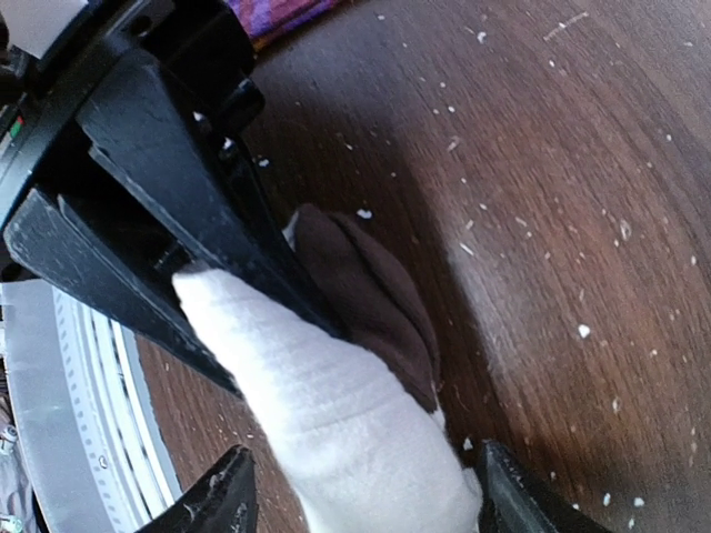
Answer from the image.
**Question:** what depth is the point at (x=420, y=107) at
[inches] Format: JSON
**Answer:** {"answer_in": 4.3}

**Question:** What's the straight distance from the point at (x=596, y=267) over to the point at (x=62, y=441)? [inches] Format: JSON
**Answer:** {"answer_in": 16.4}

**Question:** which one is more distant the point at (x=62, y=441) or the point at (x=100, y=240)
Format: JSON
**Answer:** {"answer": "point at (x=62, y=441)"}

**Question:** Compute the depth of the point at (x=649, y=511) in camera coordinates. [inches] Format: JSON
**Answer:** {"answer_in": 2.7}

